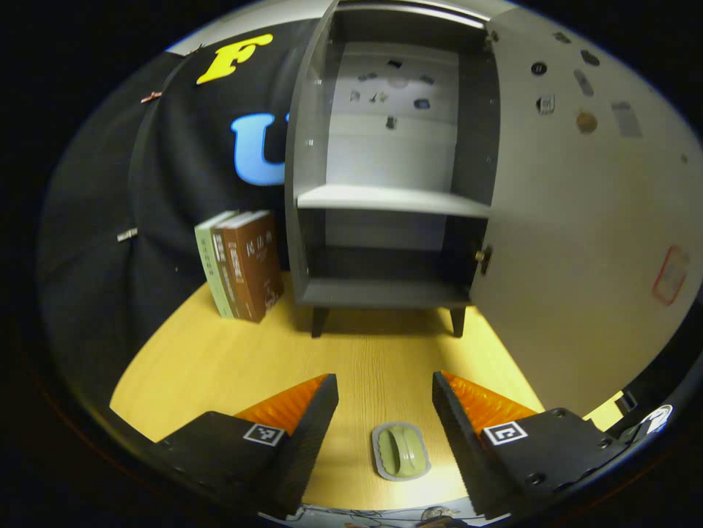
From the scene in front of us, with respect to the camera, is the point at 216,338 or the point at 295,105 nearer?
the point at 295,105

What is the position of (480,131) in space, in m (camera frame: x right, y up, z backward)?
(0.270, 0.338, -0.382)

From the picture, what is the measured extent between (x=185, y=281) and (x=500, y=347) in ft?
3.793

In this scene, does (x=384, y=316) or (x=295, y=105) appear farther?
(x=384, y=316)

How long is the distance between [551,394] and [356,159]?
0.702 metres

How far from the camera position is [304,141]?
36.6cm

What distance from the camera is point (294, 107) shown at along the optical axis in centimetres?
29.4

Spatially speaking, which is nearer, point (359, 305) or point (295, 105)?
point (295, 105)

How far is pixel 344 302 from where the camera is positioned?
423mm

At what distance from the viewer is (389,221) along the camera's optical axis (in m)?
0.634

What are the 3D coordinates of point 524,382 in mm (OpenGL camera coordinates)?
(338, -274, -317)

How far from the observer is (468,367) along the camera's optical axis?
384 millimetres

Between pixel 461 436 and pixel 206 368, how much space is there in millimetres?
490

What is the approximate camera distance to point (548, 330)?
19.8 cm

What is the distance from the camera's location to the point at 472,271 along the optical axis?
0.431 meters

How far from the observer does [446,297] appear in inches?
16.80

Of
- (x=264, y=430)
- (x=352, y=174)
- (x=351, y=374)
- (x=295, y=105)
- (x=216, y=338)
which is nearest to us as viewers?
(x=264, y=430)

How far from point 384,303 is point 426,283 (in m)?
0.121

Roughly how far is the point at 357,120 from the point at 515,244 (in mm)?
547

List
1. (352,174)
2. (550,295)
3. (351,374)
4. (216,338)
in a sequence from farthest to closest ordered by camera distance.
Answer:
(352,174) > (216,338) > (351,374) > (550,295)

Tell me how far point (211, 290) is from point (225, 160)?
55.9 centimetres

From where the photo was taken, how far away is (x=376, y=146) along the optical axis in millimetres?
572

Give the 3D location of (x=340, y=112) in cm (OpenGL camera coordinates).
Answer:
(-4.7, 48.4, -53.5)
